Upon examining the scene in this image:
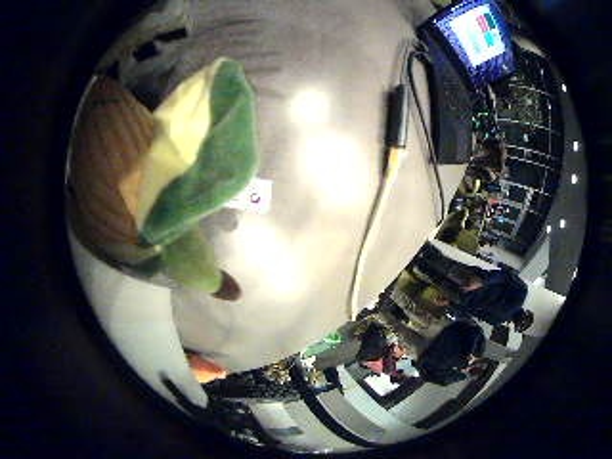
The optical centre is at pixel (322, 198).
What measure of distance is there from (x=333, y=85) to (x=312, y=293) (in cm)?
19.5

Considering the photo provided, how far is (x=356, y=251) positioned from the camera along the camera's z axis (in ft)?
0.483

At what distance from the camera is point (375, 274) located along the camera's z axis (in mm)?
180

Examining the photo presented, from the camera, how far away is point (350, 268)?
150 mm

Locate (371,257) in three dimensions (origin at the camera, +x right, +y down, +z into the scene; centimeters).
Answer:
(5.8, 8.0, 16.4)

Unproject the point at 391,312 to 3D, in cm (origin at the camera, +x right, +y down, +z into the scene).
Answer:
(64.8, 117.8, 105.5)

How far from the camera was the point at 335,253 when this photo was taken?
0.133 meters

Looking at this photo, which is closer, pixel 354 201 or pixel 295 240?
pixel 295 240

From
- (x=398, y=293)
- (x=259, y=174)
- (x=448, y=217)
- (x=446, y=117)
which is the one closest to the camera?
(x=259, y=174)

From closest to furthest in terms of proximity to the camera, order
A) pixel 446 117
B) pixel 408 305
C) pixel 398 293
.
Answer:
pixel 446 117 < pixel 408 305 < pixel 398 293

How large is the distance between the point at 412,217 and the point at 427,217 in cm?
6.3

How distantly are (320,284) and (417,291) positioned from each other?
195.5cm

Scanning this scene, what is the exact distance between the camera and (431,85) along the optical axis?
152 mm

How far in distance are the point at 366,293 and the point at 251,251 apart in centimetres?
18.2

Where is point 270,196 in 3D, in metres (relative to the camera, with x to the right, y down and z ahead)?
(-0.036, 0.002, 0.092)

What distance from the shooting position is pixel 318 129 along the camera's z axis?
99mm

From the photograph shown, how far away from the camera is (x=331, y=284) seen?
14.1 centimetres

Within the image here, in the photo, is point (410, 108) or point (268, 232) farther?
point (410, 108)

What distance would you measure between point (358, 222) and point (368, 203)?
0.021m

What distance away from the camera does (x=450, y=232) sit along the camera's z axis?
1.911 meters

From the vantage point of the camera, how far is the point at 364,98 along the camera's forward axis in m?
0.111

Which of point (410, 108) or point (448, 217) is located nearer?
point (410, 108)

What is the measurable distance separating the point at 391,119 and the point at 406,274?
7.347 ft
